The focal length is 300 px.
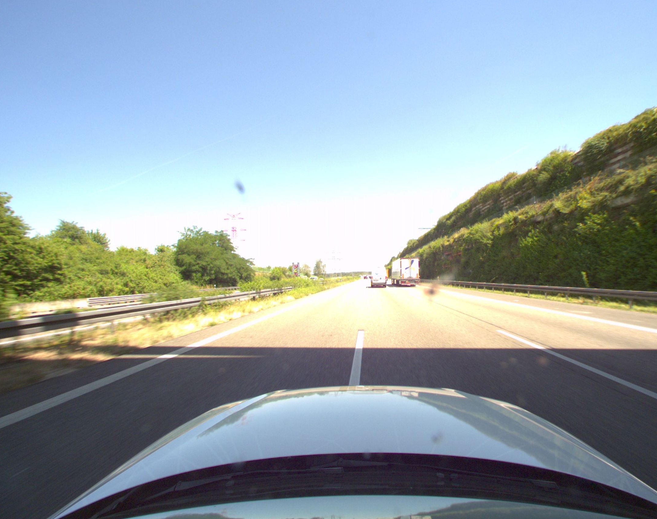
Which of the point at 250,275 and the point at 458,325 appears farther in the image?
the point at 250,275

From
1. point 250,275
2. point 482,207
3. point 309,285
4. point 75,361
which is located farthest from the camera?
point 250,275

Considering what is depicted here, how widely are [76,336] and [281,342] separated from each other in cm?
509

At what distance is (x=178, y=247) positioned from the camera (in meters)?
51.0

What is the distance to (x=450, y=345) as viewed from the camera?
19.5 ft

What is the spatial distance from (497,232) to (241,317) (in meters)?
29.9

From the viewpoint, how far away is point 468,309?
39.9 ft

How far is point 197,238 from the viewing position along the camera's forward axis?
5547 cm

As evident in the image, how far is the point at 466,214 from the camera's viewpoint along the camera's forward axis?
5982 cm

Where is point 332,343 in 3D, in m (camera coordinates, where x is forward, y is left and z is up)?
(6.57, -0.12, -1.87)

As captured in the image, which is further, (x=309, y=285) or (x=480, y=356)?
(x=309, y=285)

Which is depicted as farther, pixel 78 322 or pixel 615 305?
pixel 615 305

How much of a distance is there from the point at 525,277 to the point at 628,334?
19938 mm

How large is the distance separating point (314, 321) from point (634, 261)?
16794mm

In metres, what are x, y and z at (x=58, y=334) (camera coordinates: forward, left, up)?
(6.91, 5.71, -1.61)

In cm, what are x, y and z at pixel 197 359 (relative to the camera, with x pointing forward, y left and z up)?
(570, 240, -185)

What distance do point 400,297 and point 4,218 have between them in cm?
3350

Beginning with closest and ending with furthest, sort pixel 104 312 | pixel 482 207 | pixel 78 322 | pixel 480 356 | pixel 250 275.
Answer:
pixel 480 356, pixel 78 322, pixel 104 312, pixel 482 207, pixel 250 275

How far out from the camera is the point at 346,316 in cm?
1109

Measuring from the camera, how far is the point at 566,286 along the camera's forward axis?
14816 mm

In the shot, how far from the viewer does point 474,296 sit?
19.1 meters

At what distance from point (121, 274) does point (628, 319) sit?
47011 millimetres

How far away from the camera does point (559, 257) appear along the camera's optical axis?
20.4 metres
